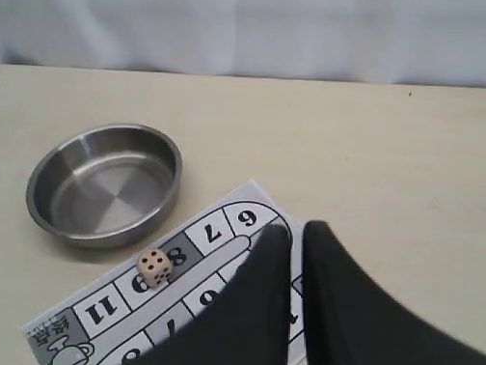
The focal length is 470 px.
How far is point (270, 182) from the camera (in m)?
0.617
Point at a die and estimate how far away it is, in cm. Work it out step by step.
Location: (154, 265)
Edge pixels: (144, 251), (164, 281)
Size in the image = sqrt((164 - 144)^2 + (281 - 251)^2) = 36 px
Actual size ≈ 3.9 cm
Distance from the camera = focal length * actual size / size in the image = 470 * 3.9 / 36 = 50.9 cm
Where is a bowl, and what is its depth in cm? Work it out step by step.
Location: (102, 189)
Edge pixels: (27, 186), (178, 186)
Size in the image = 178 - 27 = 151 px
Actual size ≈ 18.0 cm
Distance from the camera = focal length * actual size / size in the image = 470 * 18.0 / 151 = 56.0 cm
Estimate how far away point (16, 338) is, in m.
0.484
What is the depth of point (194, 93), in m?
0.748
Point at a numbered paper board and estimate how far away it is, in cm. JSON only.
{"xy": [114, 320], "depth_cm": 49.6}
